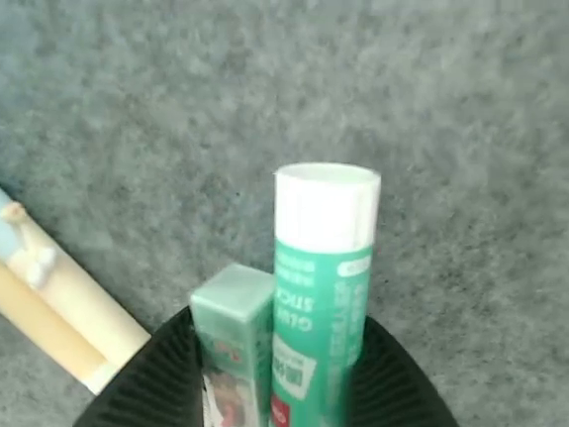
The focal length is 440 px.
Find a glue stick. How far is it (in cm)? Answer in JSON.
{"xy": [326, 215], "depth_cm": 7.6}
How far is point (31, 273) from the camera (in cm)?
11.0
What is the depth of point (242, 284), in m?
0.105
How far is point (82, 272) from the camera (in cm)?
11.8
